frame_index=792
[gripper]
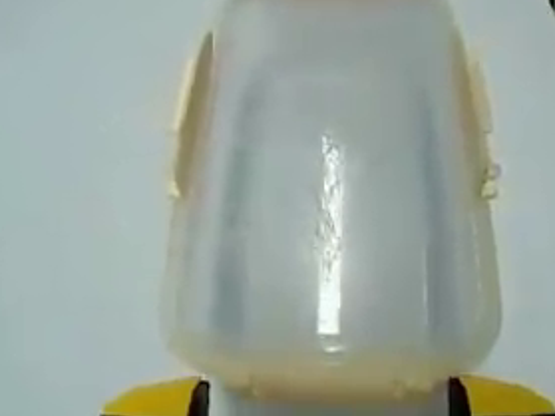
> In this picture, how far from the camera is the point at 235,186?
221 millimeters
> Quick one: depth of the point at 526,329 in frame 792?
169 millimeters
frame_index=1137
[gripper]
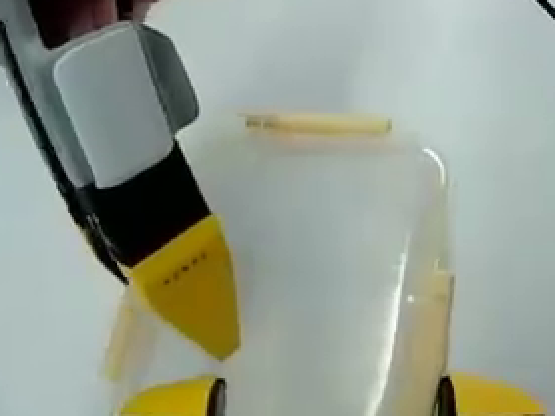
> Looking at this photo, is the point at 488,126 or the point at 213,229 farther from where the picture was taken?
The point at 488,126
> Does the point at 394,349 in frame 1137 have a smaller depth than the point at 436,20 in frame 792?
Yes
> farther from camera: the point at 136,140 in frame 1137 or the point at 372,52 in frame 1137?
The point at 372,52 in frame 1137
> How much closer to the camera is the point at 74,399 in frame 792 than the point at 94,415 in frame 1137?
30 millimeters
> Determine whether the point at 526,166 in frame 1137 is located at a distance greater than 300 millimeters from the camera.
No
